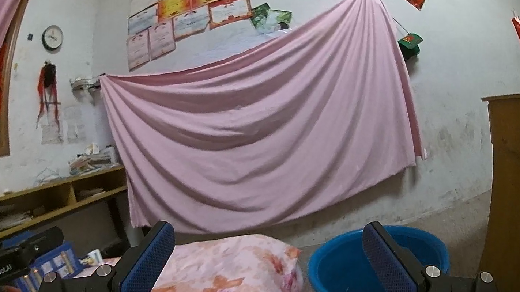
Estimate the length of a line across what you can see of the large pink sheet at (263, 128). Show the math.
Actual span ≈ 94.7 cm
Edge pixels: (238, 54), (295, 218)
Span in the image = √((295 - 238)² + (218 - 54)²) = 174 px
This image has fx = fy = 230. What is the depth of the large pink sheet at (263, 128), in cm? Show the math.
Depth = focal length × actual span / span in the image = 230 × 94.7 / 174 = 125.2 cm
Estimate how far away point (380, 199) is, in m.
1.201
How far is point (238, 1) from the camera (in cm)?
116.7
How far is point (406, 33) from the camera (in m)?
1.045
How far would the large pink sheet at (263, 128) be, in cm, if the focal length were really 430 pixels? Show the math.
Depth = focal length × actual span / span in the image = 430 × 94.7 / 174 = 234.0 cm
